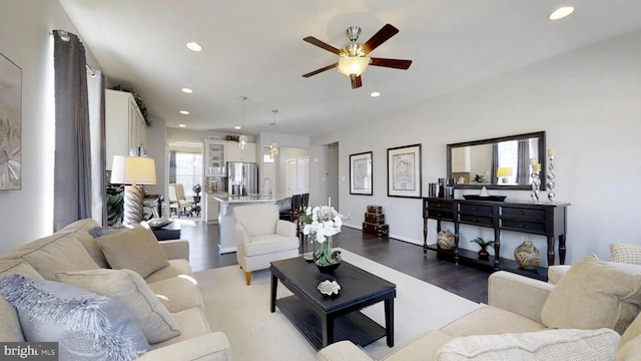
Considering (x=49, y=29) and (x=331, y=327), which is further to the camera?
(x=49, y=29)

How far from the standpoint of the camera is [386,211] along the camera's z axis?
554 centimetres

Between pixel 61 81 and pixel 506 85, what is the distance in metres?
4.98

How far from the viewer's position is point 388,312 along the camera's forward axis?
1.80 meters

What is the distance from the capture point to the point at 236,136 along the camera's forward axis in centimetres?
782

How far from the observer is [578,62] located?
292 centimetres

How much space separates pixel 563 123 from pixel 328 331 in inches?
144

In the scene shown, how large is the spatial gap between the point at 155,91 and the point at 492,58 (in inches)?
197

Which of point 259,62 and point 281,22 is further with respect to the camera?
point 259,62

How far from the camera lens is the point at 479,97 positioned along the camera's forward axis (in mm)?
3840

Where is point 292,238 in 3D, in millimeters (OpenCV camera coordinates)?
(-353, 739, 3223)

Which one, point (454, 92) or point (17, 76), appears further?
point (454, 92)

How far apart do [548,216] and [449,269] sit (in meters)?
1.30

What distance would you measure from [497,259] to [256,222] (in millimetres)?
3213

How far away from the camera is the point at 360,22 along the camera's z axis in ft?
7.63

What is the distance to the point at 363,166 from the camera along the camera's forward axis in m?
6.19

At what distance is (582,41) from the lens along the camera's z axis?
272 centimetres

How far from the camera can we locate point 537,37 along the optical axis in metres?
2.63

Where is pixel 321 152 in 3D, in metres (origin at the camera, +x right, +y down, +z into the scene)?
(0.02, -0.87, 7.89)

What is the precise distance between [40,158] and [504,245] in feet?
17.2

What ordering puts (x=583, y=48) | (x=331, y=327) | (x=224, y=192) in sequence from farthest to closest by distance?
(x=224, y=192), (x=583, y=48), (x=331, y=327)

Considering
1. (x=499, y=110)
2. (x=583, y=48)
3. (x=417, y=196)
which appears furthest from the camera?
(x=417, y=196)

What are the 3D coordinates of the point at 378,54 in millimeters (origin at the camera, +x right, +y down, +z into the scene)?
(676, -1476, 2951)
